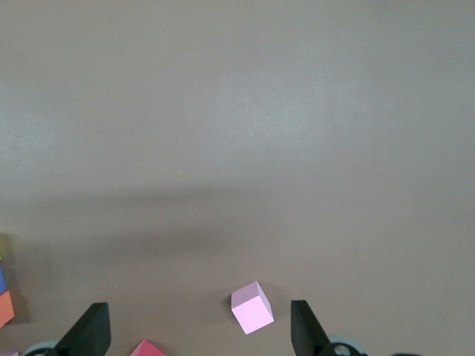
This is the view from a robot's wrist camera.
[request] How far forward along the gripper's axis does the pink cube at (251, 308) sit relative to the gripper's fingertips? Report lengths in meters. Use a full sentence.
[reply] In the pointing direction, the distance still to close between the jaws and the pink cube at (251, 308) is 0.389 m.
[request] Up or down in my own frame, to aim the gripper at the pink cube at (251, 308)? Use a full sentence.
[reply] To aim directly at the pink cube at (251, 308), the end effector must shift, in its own frame, down.
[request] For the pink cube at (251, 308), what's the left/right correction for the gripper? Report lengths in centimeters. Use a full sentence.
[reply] Relative to the jaws, the side-to-side position of the pink cube at (251, 308) is 7.1 cm right.
